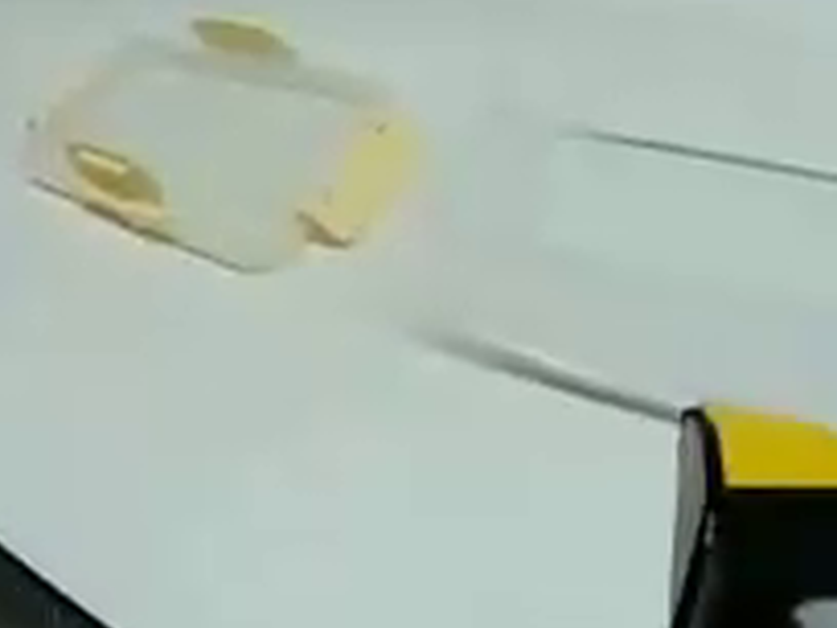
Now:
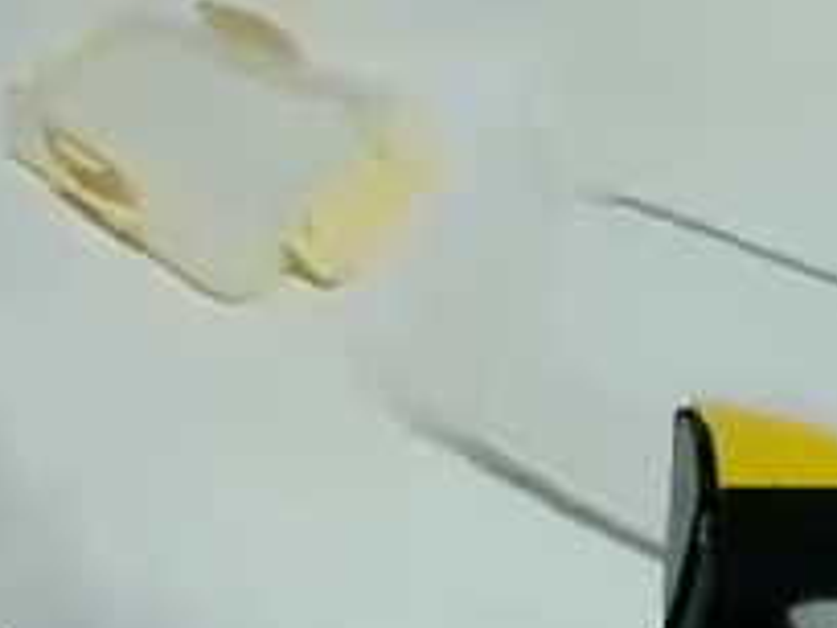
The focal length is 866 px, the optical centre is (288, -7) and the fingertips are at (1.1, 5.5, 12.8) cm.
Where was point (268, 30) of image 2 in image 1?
[261, 37]
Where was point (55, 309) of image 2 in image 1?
[91, 303]
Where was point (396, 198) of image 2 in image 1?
[399, 163]
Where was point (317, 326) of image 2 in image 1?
[339, 281]
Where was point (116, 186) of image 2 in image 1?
[142, 187]
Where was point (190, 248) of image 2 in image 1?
[214, 232]
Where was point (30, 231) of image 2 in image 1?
[59, 242]
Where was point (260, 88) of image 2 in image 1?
[261, 89]
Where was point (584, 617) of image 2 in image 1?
[607, 491]
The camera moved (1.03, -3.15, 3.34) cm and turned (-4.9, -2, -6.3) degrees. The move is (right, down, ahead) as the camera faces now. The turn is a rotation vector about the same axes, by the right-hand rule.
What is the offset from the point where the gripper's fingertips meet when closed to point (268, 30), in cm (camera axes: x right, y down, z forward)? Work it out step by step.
In image 1: (261, 37)
Lens distortion: small
With the camera's turn undone = (261, 37) rotated by (4.9, 2, 6.3) degrees = (291, -39)
Shift in y = -39 − 30 = -69 px
Pixels from centre = -39 − (-7) = -32 px
Depth = (focal length × move down − pixels from centre × move ahead) ÷ shift = (866 × (-3.15) − (-32) × 3.34) ÷ (-69) = (-2727.9 − (-106.88)) ÷ (-69) = -2621.02 ÷ (-69) = 38.0 cm
Right of the camera = (x − centre x) × depth ÷ focal length = (268 − 288) × 38.0 ÷ 866 = -0.9 cm
Down from the camera = (y − centre y) × depth ÷ focal length = (30 − (-7)) × 38.0 ÷ 866 = 1.6 cm
From the fingertips = (right, down, depth) − fingertips = (-0.9, 1.6, 38.0) − (1.1, 5.5, 12.8) = (-2.0, -3.9, 25.2) cm
Would the fingertips close on that exact spot? no
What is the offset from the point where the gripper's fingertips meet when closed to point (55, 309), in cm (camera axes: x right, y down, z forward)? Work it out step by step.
In image 1: (91, 303)
Lens distortion: noticeable, but triangulation still works here
With the camera's turn undone = (91, 303) rotated by (4.9, 2, 6.3) degrees = (99, 199)
Shift in y = 199 − 309 = -110 px
Pixels from centre = 199 − (-7) = 206 px
Depth = (focal length × move down − pixels from centre × move ahead) ÷ shift = (866 × (-3.15) − 206 × 3.34) ÷ (-110) = (-2727.9 − 688.04) ÷ (-110) = -3415.94 ÷ (-110) = 31.1 cm
Right of the camera ≈ -9.0 cm
Down from the camera ≈ 12.3 cm
From the fingertips = (right, down, depth) − fingertips = (-9.0, 12.3, 31.1) − (1.1, 5.5, 12.8) = (-10.1, 6.8, 18.3) cm
Would the fingertips close on that exact spot? no
